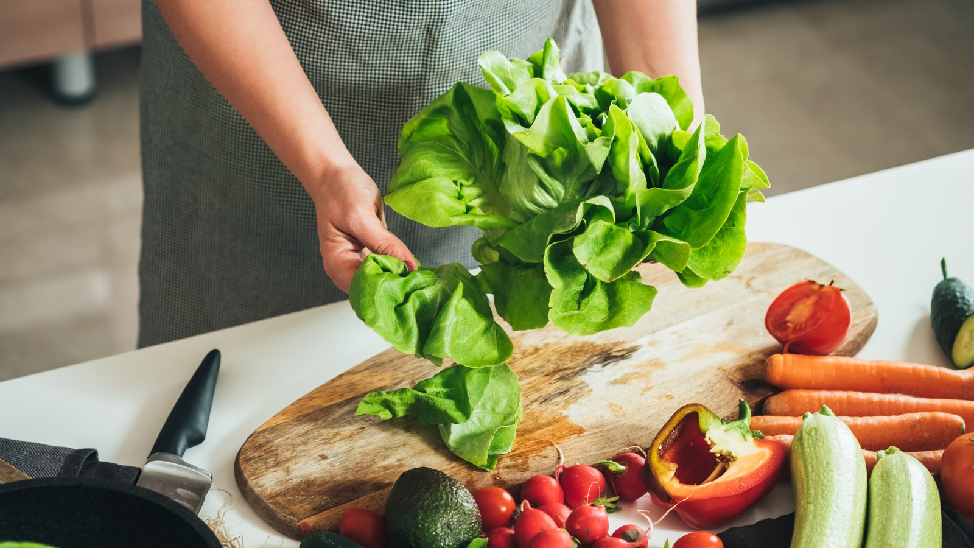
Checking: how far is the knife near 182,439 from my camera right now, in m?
The depth is 0.907 m.
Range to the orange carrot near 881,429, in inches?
Roughly 36.7 in.
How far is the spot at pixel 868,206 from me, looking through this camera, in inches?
Roughly 45.7 in.
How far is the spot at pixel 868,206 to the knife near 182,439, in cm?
About 63.6 cm apart.
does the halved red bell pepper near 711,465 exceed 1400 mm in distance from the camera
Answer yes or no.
No.
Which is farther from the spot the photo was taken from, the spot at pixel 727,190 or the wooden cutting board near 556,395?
The wooden cutting board near 556,395 is deeper.
